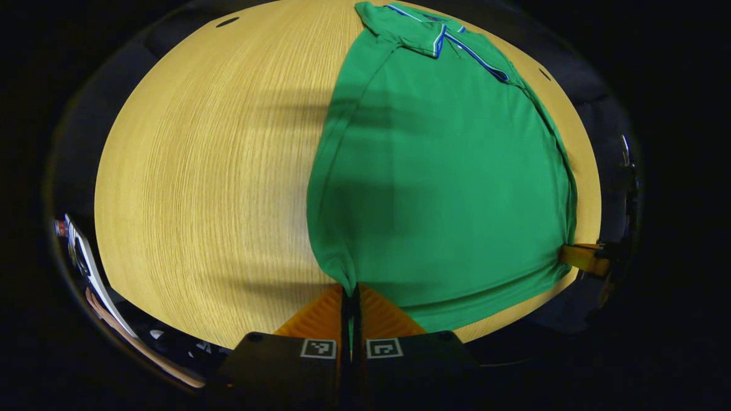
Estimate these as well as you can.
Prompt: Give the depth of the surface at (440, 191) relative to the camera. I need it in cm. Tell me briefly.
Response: 16.6 centimetres from the camera.

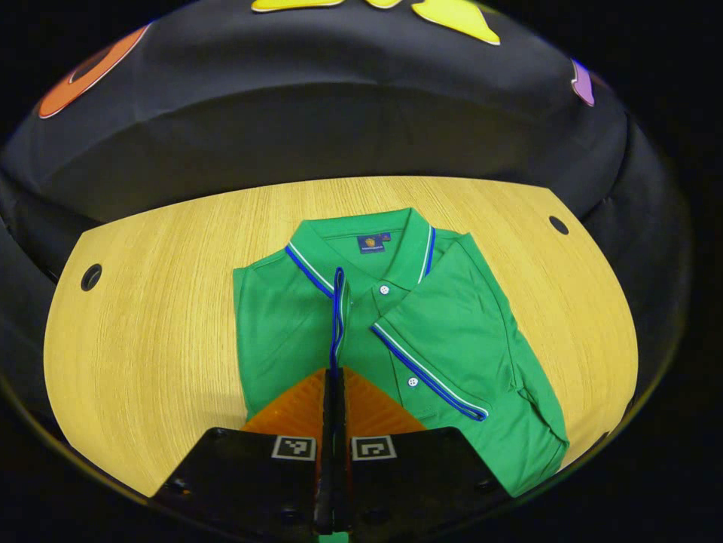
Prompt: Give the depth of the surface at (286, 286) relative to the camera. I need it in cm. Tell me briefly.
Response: 23.8 centimetres from the camera.

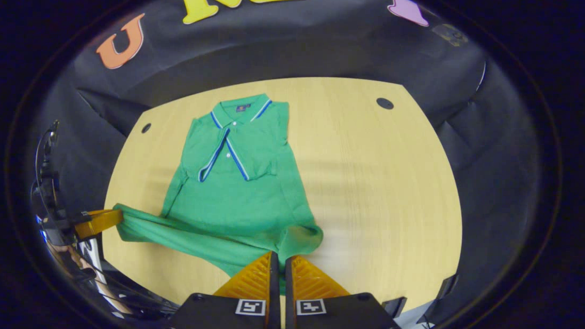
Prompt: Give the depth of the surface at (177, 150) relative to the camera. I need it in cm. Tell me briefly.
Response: 39.7 centimetres from the camera.

